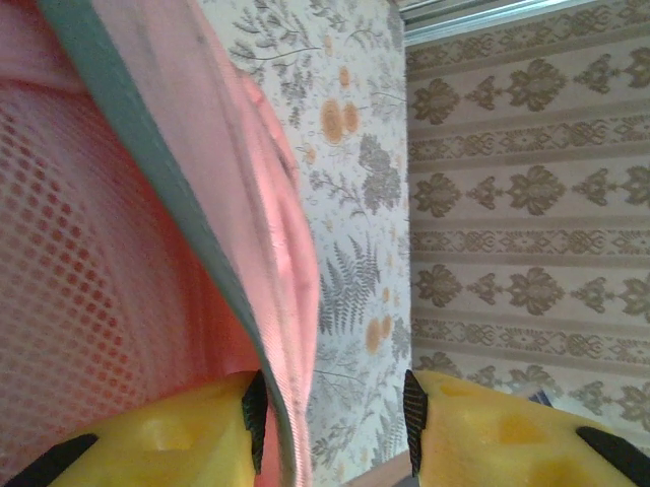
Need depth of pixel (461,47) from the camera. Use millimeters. 572
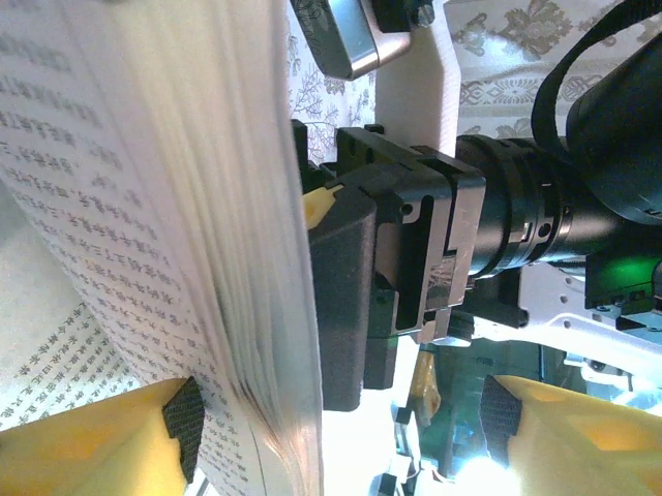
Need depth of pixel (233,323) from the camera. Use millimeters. 80
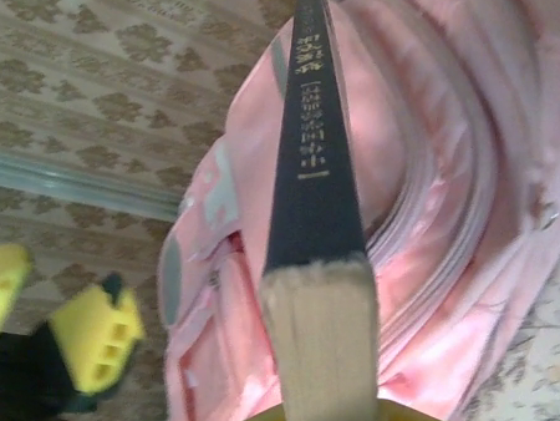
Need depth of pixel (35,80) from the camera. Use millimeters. 736
